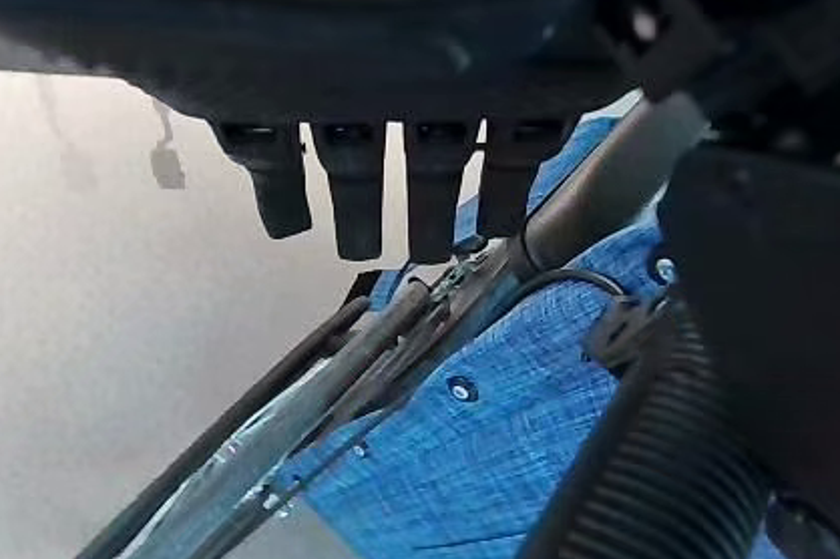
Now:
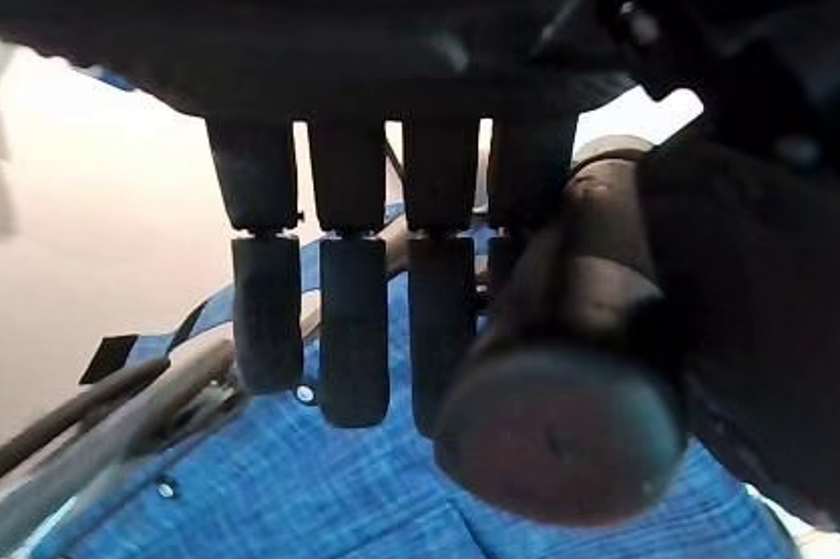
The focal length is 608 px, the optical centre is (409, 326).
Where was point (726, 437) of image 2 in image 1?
on the gripper
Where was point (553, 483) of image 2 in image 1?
on the gripper
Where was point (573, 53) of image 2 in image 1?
on the gripper
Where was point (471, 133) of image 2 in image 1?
on the gripper
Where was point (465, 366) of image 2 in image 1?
on the gripper
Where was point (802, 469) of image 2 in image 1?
on the gripper
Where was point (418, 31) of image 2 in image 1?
on the gripper
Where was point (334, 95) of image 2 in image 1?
on the gripper
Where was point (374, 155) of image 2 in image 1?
on the gripper
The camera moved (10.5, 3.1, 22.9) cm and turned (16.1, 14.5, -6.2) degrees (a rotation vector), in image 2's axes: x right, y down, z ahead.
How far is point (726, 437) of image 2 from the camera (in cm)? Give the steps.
In image 1: it moves with the camera, so can't triangulate
Estimated depth ≈ 7.6 cm
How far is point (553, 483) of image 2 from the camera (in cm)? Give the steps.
In image 1: it moves with the camera, so can't triangulate
Estimated depth ≈ 7.5 cm
